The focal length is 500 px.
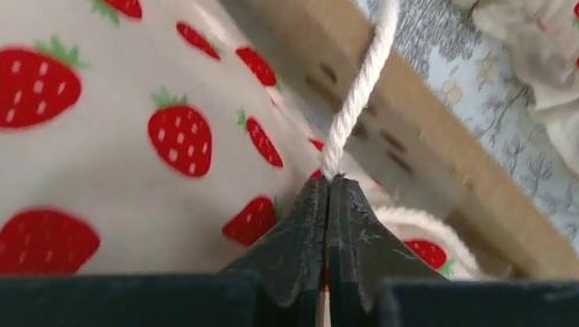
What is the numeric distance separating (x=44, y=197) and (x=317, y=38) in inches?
3.26

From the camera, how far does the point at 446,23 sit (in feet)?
0.973

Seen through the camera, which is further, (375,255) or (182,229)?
(182,229)

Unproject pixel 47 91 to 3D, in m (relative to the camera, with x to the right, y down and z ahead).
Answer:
(-0.045, -0.014, 0.099)

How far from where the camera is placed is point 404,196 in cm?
19.8

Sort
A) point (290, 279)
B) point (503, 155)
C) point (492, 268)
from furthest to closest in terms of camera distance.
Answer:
point (503, 155)
point (492, 268)
point (290, 279)

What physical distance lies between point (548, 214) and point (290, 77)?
0.226 metres

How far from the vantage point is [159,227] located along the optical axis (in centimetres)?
10.6

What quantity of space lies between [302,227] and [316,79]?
0.280 ft

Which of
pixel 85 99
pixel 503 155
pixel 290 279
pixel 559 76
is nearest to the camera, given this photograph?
pixel 290 279

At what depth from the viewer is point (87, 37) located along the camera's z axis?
107 millimetres

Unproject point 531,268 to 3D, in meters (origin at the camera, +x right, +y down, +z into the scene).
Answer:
(0.076, 0.033, 0.152)

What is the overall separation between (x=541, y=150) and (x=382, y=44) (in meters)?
0.229

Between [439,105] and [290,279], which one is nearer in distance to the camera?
[290,279]

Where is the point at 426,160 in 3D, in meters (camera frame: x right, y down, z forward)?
(0.044, -0.001, 0.155)

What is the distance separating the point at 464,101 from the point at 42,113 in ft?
0.846

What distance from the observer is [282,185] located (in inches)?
5.31

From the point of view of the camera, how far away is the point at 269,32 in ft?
0.548

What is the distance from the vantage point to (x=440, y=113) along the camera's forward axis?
0.463 ft

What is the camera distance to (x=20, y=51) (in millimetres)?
99

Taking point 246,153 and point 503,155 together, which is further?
point 503,155

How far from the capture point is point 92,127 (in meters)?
0.101
